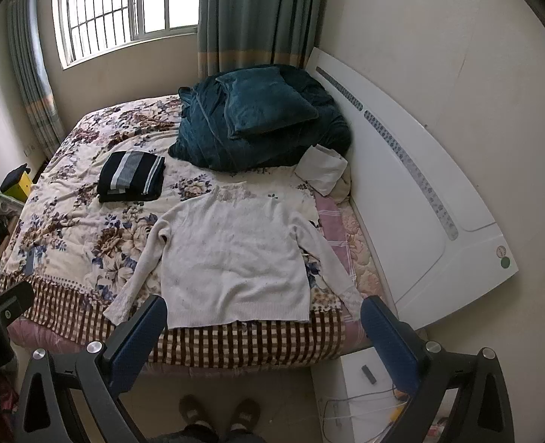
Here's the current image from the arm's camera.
Q1. Can you tell how far the spot at <181, 138> is from the camera? Report lengths in centimetres.
A1. 98.7 centimeters

Q2. how far past the spot at <420, 187> is the spot at <233, 82>, depth-wise
Report lengths in centimetres.
A2. 45.2 centimeters

Q3. Say whether the spot at <204, 106> is located less than 47 centimeters from the camera that shot this.
A3. No

Q4. What's the camera's distance to the spot at <112, 75>? Report lengths in centimetres.
A4. 125.5 centimeters

Q5. What's the camera's distance to the spot at <127, 198>? Report lengths in centimetres.
A5. 78.3 centimeters

Q6. How far is the spot at <179, 40> from me, looking through this camera? Report lengths in centimetres.
A6. 120.9 centimeters

